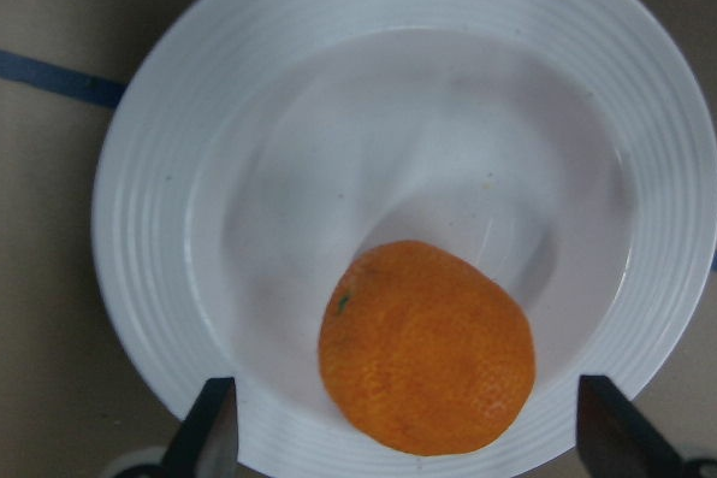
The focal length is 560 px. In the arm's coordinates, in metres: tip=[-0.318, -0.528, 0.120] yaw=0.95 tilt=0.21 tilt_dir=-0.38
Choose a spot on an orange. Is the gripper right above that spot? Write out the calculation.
Orange: at (425, 346)
Where the gripper would land: (383, 296)
Error right in the image ~ 0.014 m
Error up in the image ~ -0.015 m
Image right, in the arm's axes = (cos(yaw), sin(yaw)) = (cos(0.95), sin(0.95)) = (0.582, 0.813)
Image up, in the arm's axes = (-sin(yaw), cos(yaw)) = (-0.813, 0.582)
Move = error right * image right + error up * image up = 0.014 * (0.582, 0.813) + (-0.015) * (-0.813, 0.582) = (0.020, 0.003) m
Target = tip + move = (-0.318, -0.528) + (0.020, 0.003) = (-0.298, -0.525) m
Length of the move = sqrt(0.020**2 + 0.003**2) = 0.02022 m
Lined up (within 0.02 m)? 0.02022 >= 0.02, so no
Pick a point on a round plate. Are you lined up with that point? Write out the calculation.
Round plate: at (436, 80)
Where the gripper would land: (383, 296)
Error right in the image ~ 0.026 m
Error up in the image ~ 0.076 m
Image right, in the arm's axes = (cos(yaw), sin(yaw)) = (cos(0.95), sin(0.95)) = (0.582, 0.813)
Image up, in the arm's axes = (-sin(yaw), cos(yaw)) = (-0.813, 0.582)
Move = error right * image right + error up * image up = 0.026 * (0.582, 0.813) + 0.076 * (-0.813, 0.582) = (-0.047, 0.065) m
Target = tip + move = (-0.318, -0.528) + (-0.047, 0.065) = (-0.365, -0.463) m
Length of the move = sqrt((-0.047)**2 + 0.065**2) = 0.080 m
Lined up (within 0.02 m)? 0.080 >= 0.02, so no
